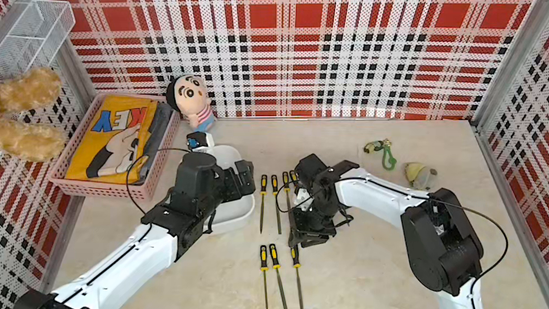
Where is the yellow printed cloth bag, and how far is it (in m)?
(116, 141), 1.091 m
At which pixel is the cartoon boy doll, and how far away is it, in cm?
(186, 94), 110.4 cm
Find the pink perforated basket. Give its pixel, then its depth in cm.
(110, 145), 108.6 cm
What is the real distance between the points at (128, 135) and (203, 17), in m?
0.37
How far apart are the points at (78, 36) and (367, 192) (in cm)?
85.4
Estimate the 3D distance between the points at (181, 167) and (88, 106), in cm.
68.5
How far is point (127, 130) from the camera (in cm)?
110.3
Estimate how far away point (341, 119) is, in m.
1.28
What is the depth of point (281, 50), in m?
1.11
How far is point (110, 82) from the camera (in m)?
1.19
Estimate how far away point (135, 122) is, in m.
1.10
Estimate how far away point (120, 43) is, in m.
1.07
